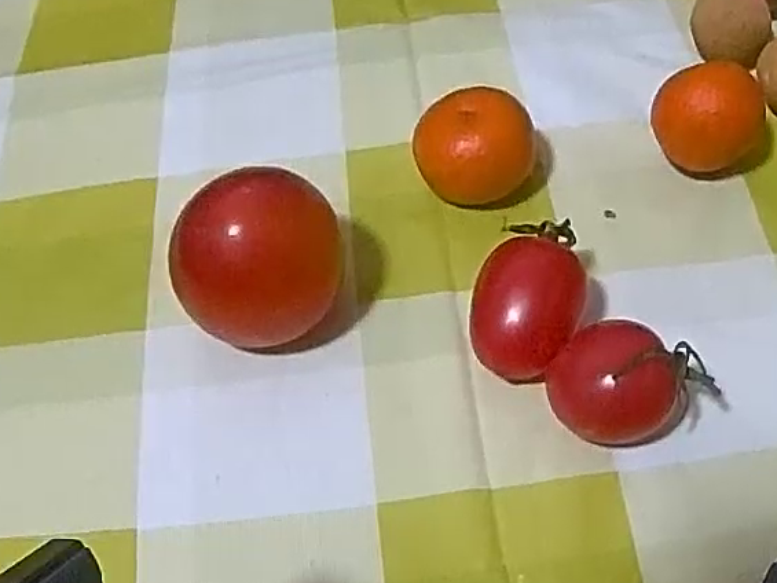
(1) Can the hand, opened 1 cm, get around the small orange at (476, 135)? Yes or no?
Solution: no
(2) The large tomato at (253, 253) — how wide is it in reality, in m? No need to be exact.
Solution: 0.04 m
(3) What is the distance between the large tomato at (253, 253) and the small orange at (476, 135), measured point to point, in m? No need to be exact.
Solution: 0.07 m
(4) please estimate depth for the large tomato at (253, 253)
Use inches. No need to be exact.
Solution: 9 in
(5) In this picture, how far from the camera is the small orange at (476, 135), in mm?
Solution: 269 mm
